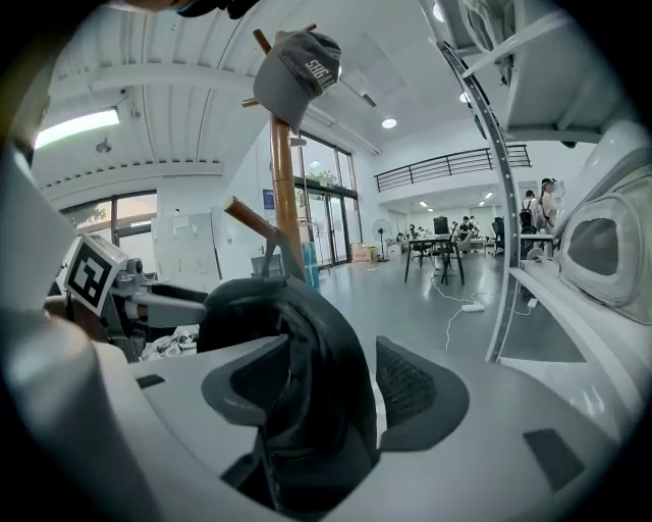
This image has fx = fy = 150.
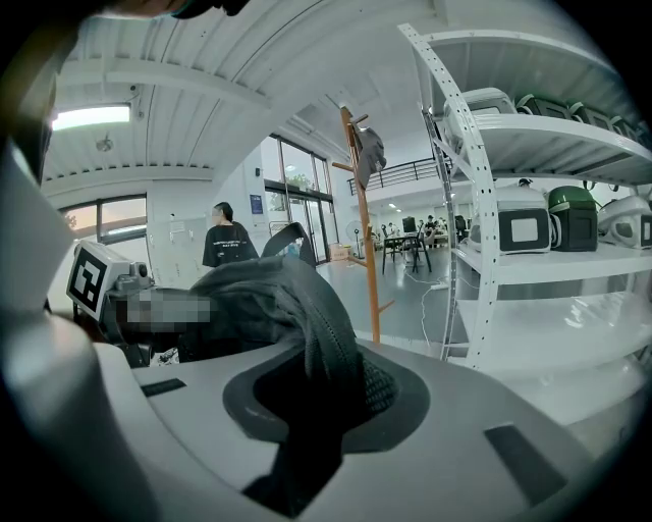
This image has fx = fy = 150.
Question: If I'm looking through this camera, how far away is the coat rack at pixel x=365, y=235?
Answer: 58 cm

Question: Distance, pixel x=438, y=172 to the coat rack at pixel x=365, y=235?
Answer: 71 cm

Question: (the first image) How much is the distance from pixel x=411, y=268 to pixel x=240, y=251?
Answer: 362 cm

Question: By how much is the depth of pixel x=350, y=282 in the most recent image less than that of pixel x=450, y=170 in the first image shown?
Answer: 89 cm

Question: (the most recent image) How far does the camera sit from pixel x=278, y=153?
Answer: 398 cm

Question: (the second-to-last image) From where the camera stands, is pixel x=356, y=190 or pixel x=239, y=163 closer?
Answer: pixel x=239, y=163

